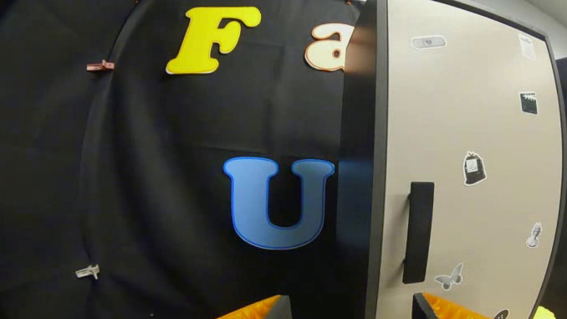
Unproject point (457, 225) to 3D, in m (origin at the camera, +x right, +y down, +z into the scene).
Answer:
(0.229, 0.101, 0.291)

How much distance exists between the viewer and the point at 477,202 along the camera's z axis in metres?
0.289

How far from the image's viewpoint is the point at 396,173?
306 mm

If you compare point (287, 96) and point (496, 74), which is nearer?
point (496, 74)

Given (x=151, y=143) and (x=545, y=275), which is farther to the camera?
(x=151, y=143)

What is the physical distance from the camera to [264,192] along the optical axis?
30.09 inches

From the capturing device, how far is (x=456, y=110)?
299 mm

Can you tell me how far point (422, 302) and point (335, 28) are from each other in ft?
3.199

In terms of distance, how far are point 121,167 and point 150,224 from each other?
21.9 cm

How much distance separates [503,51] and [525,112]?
0.124 m

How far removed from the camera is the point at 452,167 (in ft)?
0.972

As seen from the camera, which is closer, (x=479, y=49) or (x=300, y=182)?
(x=479, y=49)

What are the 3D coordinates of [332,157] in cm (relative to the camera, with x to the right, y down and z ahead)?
(14.4, -0.6, 78.1)

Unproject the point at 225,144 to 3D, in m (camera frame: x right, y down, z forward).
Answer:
(-0.172, -0.050, 0.774)

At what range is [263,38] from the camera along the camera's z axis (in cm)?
81.8

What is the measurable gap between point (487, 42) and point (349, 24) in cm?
67.4

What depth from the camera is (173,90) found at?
0.781 m

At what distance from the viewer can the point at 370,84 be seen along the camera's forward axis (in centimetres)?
34.8

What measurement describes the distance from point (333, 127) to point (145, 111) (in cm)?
60.5

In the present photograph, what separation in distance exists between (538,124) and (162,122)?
924 millimetres

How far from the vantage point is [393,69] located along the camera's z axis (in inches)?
12.37
